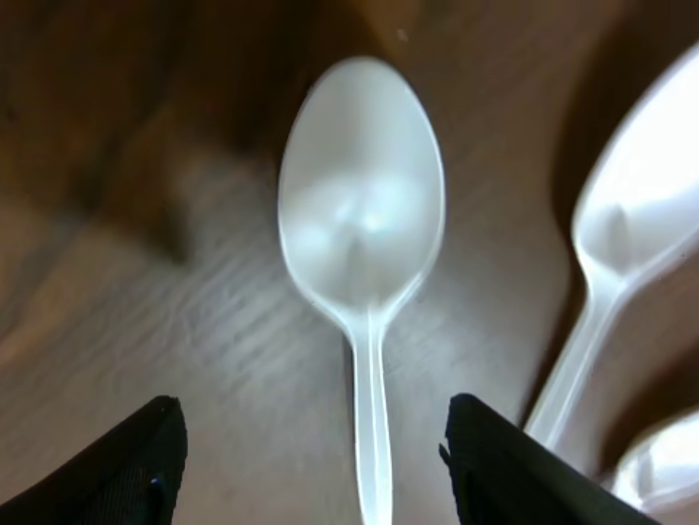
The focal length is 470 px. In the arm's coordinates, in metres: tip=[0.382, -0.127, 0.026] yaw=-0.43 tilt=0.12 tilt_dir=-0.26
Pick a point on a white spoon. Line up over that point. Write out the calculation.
White spoon: pixel (679, 165)
Going straight down, the gripper lands at: (292, 333)
Offset right in the image ≈ 0.097 m
Offset up in the image ≈ 0.045 m
Image right, in the arm's axes = (cos(yaw), sin(yaw)) = (cos(-0.43), sin(-0.43)) = (0.909, -0.417)
Image up, in the arm's axes = (-sin(yaw), cos(yaw)) = (0.417, 0.909)
Move = offset right × image right + offset up × image up = 0.097 × (0.909, -0.417) + 0.045 × (0.417, 0.909) = (0.107, 0.000) m
Target = tip + move = (0.382, -0.127) + (0.107, 0.000) = (0.489, -0.127) m
Length of the move = √(0.107² + 0.000²) = 0.107 m
Lined up already (within 0.02 m)? 0.107 ≥ 0.02, so no
